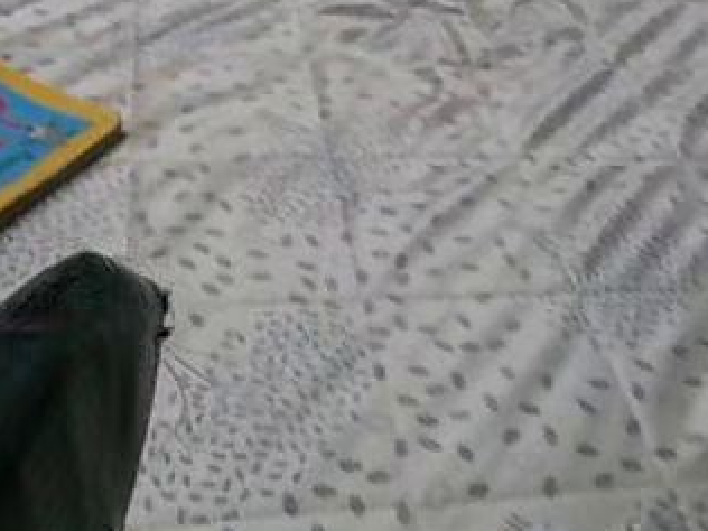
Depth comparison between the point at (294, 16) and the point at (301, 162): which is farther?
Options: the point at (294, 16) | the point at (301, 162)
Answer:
the point at (294, 16)
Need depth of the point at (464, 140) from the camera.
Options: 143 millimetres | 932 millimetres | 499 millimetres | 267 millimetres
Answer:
499 millimetres
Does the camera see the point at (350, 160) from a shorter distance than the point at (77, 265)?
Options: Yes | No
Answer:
No
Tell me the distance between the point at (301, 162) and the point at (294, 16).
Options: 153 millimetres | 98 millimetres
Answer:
153 millimetres
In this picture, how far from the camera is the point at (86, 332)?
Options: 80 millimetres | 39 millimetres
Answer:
80 millimetres
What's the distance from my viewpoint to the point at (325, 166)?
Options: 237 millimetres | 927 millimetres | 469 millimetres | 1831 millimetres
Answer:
469 millimetres
